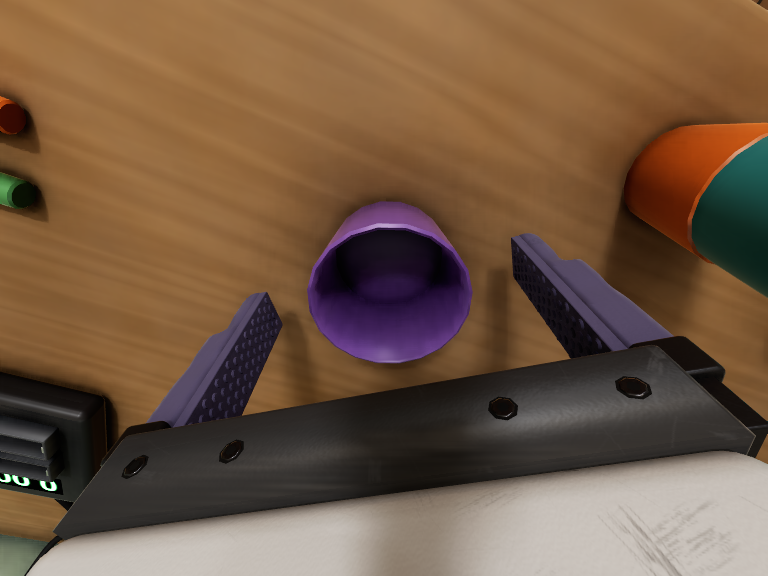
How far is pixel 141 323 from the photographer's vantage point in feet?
0.667

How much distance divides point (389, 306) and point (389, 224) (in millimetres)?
75

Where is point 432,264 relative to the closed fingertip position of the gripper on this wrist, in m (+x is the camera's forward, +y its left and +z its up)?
(0.027, -0.024, 0.011)

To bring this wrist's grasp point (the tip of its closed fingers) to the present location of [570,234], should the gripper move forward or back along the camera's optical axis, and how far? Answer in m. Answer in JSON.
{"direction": "forward", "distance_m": 0.021}

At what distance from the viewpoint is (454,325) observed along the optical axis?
0.149 metres

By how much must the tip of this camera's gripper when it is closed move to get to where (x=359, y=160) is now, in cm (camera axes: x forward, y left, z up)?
(0.3, 1.3, 5.8)

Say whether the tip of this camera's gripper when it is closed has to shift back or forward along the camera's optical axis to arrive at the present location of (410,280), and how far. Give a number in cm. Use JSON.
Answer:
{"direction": "forward", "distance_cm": 3.2}

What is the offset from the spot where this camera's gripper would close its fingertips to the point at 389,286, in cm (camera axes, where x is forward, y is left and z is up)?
(3.4, -0.1, -0.1)

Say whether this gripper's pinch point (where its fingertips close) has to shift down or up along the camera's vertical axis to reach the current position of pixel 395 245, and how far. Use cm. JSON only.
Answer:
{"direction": "up", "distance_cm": 2.0}

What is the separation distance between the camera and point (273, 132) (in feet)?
0.492

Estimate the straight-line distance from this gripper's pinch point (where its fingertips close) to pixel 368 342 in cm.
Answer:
3.3

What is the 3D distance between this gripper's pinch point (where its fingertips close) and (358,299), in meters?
0.039

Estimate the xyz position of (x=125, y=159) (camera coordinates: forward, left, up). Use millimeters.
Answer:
(156, 121, 60)

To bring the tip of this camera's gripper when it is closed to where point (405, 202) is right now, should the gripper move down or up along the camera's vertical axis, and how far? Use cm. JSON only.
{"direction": "up", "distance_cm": 4.1}

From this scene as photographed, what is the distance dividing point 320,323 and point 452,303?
2.43 inches

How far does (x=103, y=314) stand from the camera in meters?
0.200

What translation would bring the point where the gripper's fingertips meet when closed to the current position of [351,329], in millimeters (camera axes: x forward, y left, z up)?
(13, 18, -23)

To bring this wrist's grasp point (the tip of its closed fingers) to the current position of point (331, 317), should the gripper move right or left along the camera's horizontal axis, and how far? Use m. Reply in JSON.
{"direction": "left", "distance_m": 0.027}

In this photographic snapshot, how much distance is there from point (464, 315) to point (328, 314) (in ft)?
0.204

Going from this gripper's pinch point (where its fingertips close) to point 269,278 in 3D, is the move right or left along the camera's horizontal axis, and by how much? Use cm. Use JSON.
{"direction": "left", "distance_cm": 6.6}
